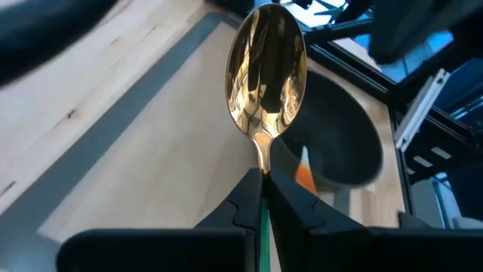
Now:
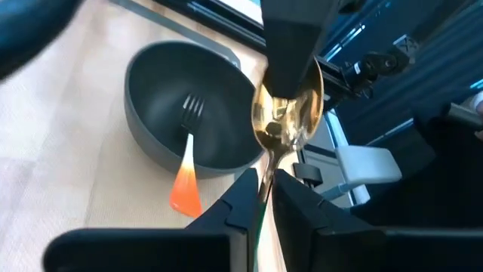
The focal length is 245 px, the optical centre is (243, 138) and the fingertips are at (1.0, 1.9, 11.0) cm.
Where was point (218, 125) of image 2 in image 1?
[325, 145]
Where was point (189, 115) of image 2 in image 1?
[299, 135]
